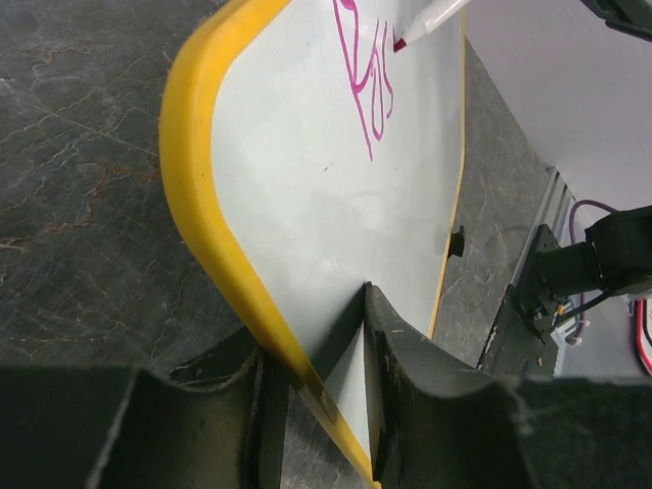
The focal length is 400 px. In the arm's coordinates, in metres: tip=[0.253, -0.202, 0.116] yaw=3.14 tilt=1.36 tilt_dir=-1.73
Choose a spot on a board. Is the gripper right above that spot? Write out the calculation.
Board: at (313, 140)
Going straight down, the gripper lands at: (326, 297)
Error right in the image ≈ -0.038 m
Error up in the image ≈ 0.023 m
Image right, in the arm's axes = (cos(yaw), sin(yaw)) = (cos(3.14), sin(3.14)) = (-1.000, 0.002)
Image up, in the arm's axes = (-sin(yaw), cos(yaw)) = (-0.002, -1.000)
Move = error right × image right + error up × image up = -0.038 × (-1.000, 0.002) + 0.023 × (-0.002, -1.000) = (0.038, -0.023) m
New position = tip + move = (0.253, -0.202) + (0.038, -0.023) = (0.291, -0.225) m
Distance to move = √(0.038² + (-0.023)²) = 0.044 m
Lined up (within 0.02 m)? 0.044 ≥ 0.02, so no
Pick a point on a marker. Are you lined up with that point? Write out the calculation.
Marker: at (431, 20)
Going straight down, the gripper lands at: (326, 297)
Error right in the image ≈ 0.010 m
Error up in the image ≈ 0.099 m
Image right, in the arm's axes = (cos(yaw), sin(yaw)) = (cos(3.14), sin(3.14)) = (-1.000, 0.002)
Image up, in the arm's axes = (-sin(yaw), cos(yaw)) = (-0.002, -1.000)
Move = error right × image right + error up × image up = 0.010 × (-1.000, 0.002) + 0.099 × (-0.002, -1.000) = (-0.010, -0.099) m
New position = tip + move = (0.253, -0.202) + (-0.010, -0.099) = (0.243, -0.301) m
Distance to move = √((-0.010)² + (-0.099)²) = 0.100 m
Lined up (within 0.02 m)? 0.100 ≥ 0.02, so no
